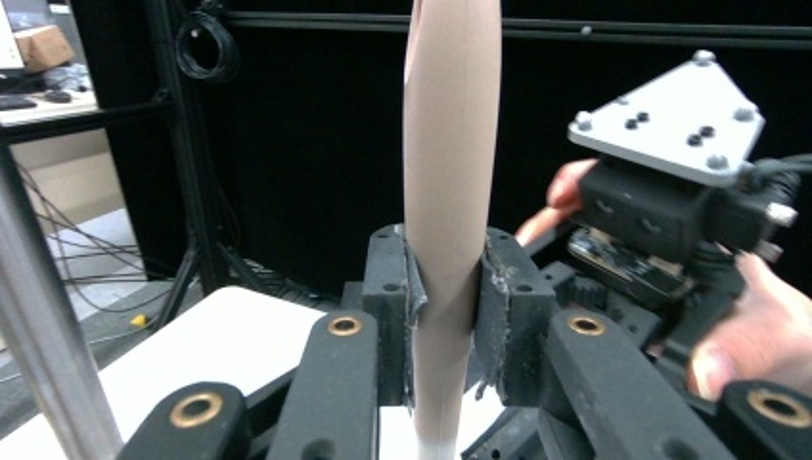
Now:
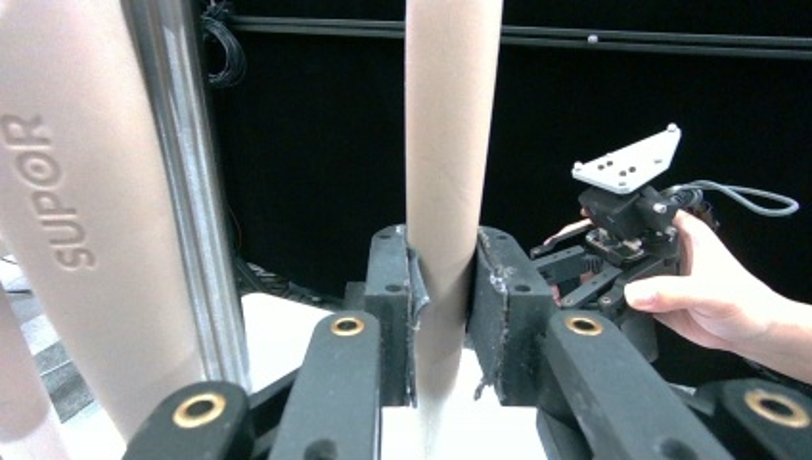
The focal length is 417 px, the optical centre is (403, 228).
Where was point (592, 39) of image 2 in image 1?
[586, 30]
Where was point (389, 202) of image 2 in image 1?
[389, 201]
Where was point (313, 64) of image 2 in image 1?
[306, 59]
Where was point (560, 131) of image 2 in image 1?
[554, 126]
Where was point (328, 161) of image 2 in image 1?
[322, 157]
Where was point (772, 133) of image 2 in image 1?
[776, 127]
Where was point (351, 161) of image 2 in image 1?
[345, 157]
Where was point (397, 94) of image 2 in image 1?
[389, 89]
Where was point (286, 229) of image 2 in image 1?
[282, 225]
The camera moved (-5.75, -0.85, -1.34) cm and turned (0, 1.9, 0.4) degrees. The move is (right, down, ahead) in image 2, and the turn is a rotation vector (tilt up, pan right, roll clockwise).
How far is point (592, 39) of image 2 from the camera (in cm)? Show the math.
In image 1: (586, 30)
Lens distortion: small
With the camera's turn undone = (586, 30) rotated by (0, -1.9, -0.4) degrees = (568, 32)
Parallax in x = 568 - 592 = -24 px
Pixels from centre = 568 - 403 = 165 px
Depth = (focal length * move right - pixels from centre * move ahead) / parallax = (417 * (-5.75) - 165 * (-1.34)) / (-24) = (-2397.75 - (-221.1)) / (-24) = -2176.65 / (-24) = 90.7 cm
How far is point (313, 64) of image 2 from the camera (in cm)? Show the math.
In image 1: (306, 59)
Lens distortion: small
With the camera's turn undone = (306, 59) rotated by (0, -1.9, -0.4) degrees = (290, 58)
Parallax in x = 290 - 313 = -23 px
Pixels from centre = 290 - 403 = -113 px
Depth = (focal length * move right - pixels from centre * move ahead) / parallax = (417 * (-5.75) - (-113) * (-1.34)) / (-23) = (-2397.75 - 151.42) / (-23) = -2549.17 / (-23) = 110.8 cm
